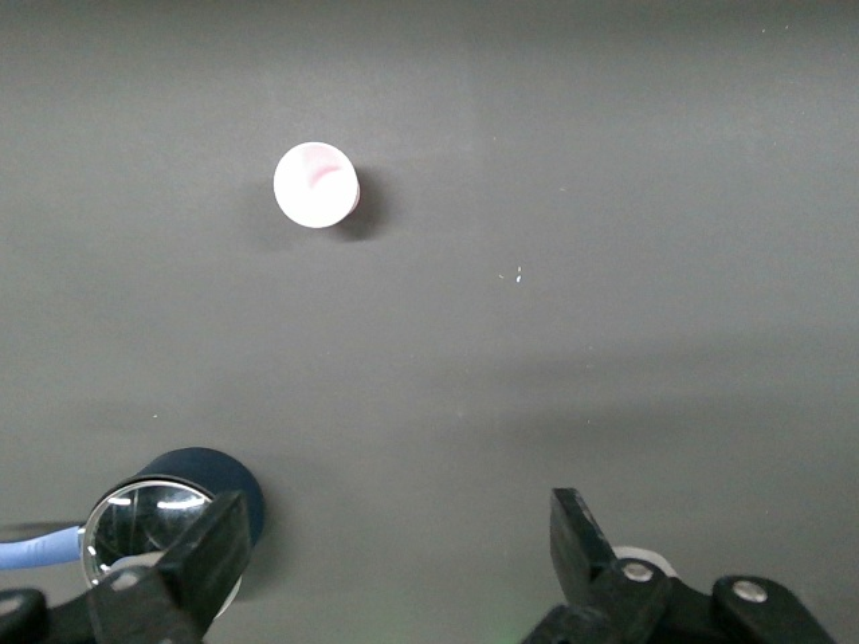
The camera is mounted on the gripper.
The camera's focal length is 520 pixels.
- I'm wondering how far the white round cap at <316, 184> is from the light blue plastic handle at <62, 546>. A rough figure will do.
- About 0.48 m
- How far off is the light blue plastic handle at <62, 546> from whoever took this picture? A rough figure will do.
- About 0.56 m
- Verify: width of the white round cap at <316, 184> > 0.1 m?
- No
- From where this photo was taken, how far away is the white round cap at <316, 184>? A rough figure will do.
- About 0.49 m
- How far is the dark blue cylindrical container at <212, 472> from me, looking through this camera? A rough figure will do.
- About 0.57 m
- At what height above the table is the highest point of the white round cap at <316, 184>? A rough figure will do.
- About 0.08 m
